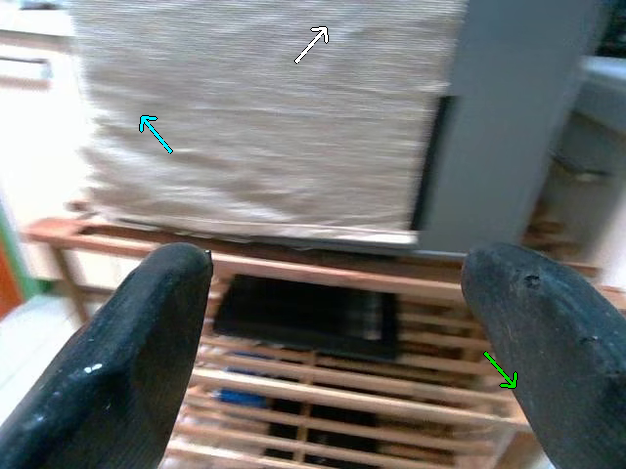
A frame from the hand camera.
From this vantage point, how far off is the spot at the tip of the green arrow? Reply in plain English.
It's about 82 mm away.
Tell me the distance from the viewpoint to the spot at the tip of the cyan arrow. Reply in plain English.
About 352 mm.
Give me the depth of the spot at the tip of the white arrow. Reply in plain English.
That's 293 mm.
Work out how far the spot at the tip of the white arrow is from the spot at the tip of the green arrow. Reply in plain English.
About 281 mm.
